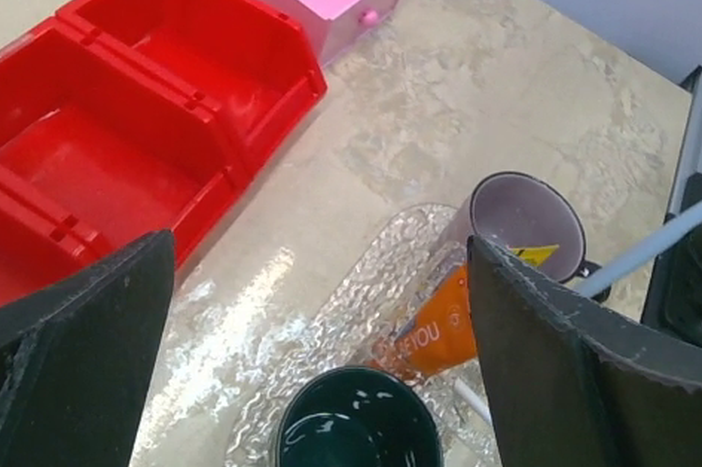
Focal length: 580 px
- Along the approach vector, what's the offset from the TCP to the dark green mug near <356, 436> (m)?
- about 0.028 metres
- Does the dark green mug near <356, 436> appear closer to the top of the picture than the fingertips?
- no
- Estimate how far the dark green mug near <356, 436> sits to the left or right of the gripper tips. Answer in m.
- right: 0.012 metres
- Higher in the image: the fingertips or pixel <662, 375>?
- the fingertips
